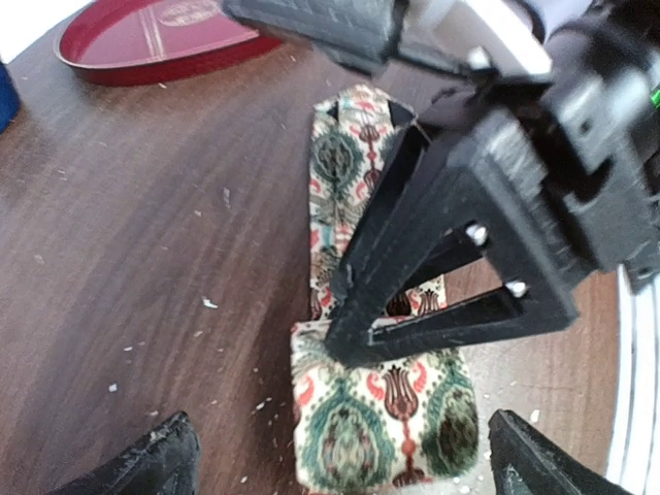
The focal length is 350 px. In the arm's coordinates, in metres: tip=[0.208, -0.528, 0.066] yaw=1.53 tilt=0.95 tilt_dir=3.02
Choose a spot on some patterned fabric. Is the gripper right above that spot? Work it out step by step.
Patterned fabric: at (393, 423)
Spot straight below the gripper: (341, 434)
Error right in the image ≈ 0.018 m
Error up in the image ≈ 0.003 m
Image right, in the arm's axes = (cos(yaw), sin(yaw)) = (cos(1.53), sin(1.53)) = (0.041, 0.999)
Image up, in the arm's axes = (-sin(yaw), cos(yaw)) = (-0.999, 0.041)
Move = error right × image right + error up × image up = 0.018 × (0.041, 0.999) + 0.003 × (-0.999, 0.041) = (-0.002, 0.018) m
New position = tip + move = (0.208, -0.528) + (-0.002, 0.018) = (0.206, -0.510) m
Length of the move = √((-0.002)² + 0.018²) = 0.018 m
Lined up (within 0.02 m)? 0.018 < 0.02, so yes
